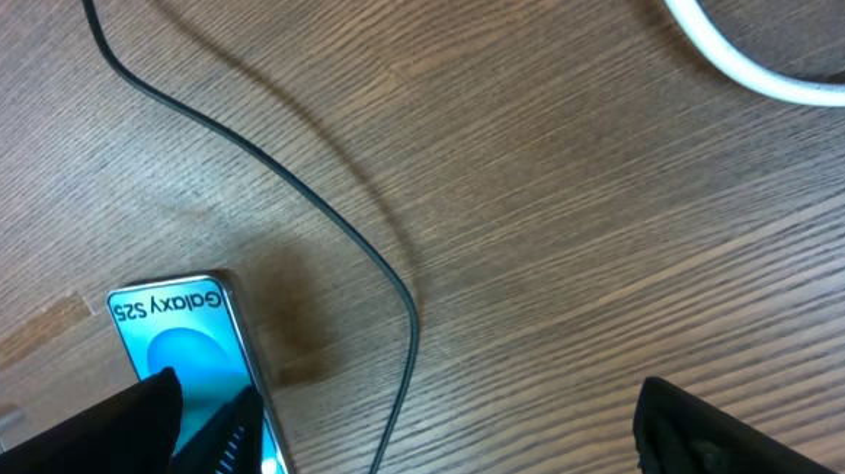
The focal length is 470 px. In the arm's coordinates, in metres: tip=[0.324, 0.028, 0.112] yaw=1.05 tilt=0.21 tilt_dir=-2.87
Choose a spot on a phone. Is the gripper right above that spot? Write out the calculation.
Phone: at (175, 313)
Spot straight below the gripper: (451, 228)
Gap right in the image ≈ -0.140 m
Gap up in the image ≈ -0.051 m
Image right, in the arm's axes = (cos(yaw), sin(yaw)) = (cos(1.05), sin(1.05)) = (0.498, 0.867)
Image up, in the arm's axes = (-sin(yaw), cos(yaw)) = (-0.867, 0.498)
Move = gap right * image right + gap up * image up = -0.140 * (0.498, 0.867) + (-0.051) * (-0.867, 0.498) = (-0.026, -0.147) m
New position = tip + move = (0.324, 0.028) + (-0.026, -0.147) = (0.298, -0.119) m
Distance to move = sqrt((-0.026)^2 + (-0.147)^2) = 0.149 m
Lined up (within 0.02 m)? 0.149 >= 0.02, so no
